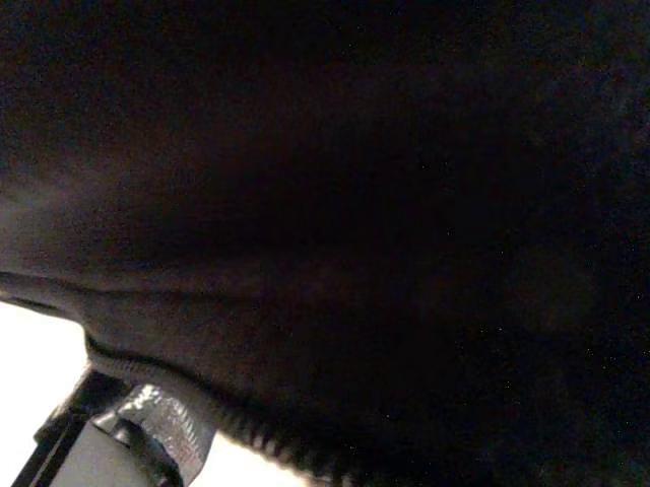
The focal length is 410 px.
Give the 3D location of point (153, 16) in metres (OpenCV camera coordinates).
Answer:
(-0.025, -0.033, 0.060)

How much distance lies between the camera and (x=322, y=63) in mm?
64

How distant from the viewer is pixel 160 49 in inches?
2.50

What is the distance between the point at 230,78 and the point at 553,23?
0.164 feet

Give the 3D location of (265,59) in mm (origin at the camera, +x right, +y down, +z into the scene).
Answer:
(-9, -28, 64)

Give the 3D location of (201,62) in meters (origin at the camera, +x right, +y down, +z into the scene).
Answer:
(-0.020, -0.028, 0.065)

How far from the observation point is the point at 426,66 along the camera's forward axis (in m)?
0.065

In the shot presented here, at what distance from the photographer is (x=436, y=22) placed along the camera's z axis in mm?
62

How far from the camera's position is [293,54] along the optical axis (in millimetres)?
63

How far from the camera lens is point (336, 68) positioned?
0.213 feet

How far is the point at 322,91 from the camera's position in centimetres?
6.7

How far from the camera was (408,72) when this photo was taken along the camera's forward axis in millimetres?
66

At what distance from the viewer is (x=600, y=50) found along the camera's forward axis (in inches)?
2.46
